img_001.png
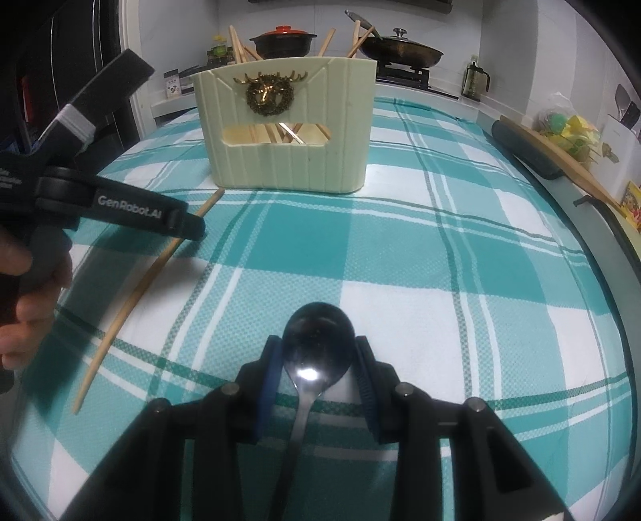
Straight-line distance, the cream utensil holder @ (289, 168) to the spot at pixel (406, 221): 11.1 centimeters.
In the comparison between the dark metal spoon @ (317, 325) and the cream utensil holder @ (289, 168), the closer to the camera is the dark metal spoon.
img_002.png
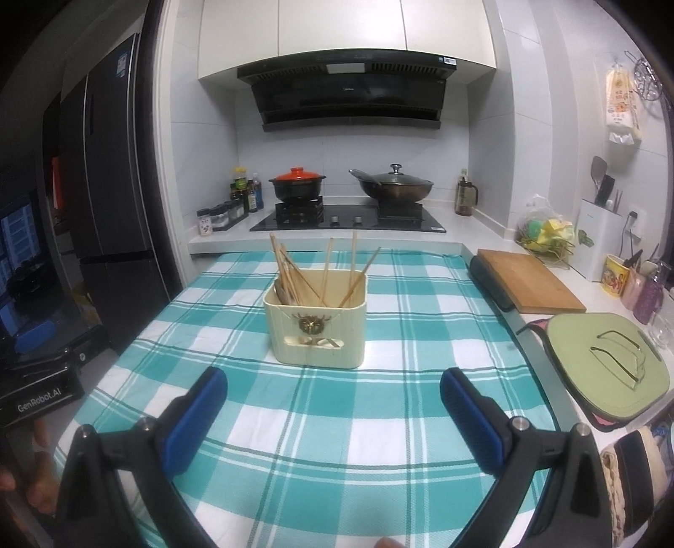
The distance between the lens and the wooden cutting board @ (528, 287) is 47.2 centimeters.
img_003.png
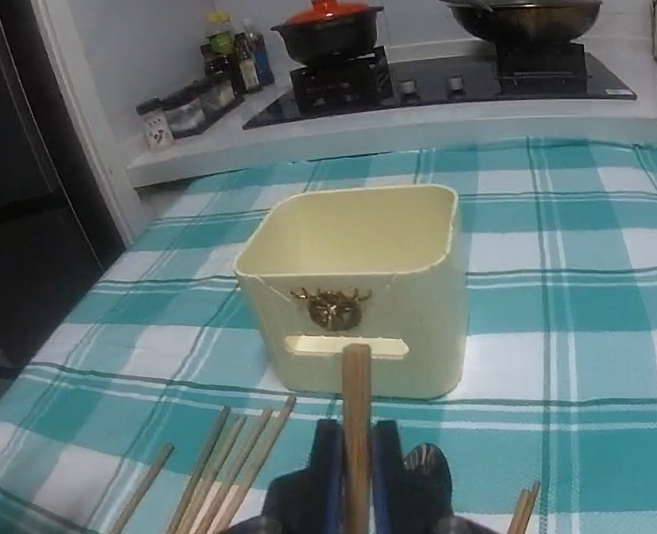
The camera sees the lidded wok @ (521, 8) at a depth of 73.8 centimeters.
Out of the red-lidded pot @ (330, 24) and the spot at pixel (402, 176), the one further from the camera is the red-lidded pot @ (330, 24).
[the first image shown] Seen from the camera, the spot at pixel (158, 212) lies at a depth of 10.6 centimeters.
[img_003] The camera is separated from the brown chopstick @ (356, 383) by 12.6 centimeters.
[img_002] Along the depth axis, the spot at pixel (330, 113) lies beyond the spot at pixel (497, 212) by 13.6 centimeters.
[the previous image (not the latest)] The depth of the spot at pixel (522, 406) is 30.5 centimeters.
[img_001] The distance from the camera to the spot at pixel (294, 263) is 16.3 centimeters.
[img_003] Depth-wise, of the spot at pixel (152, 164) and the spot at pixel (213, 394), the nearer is the spot at pixel (213, 394).
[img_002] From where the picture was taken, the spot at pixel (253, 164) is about 127.0 centimeters away.
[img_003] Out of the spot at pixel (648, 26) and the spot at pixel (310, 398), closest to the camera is the spot at pixel (310, 398).
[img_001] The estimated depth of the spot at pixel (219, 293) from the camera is 14.7 centimeters.
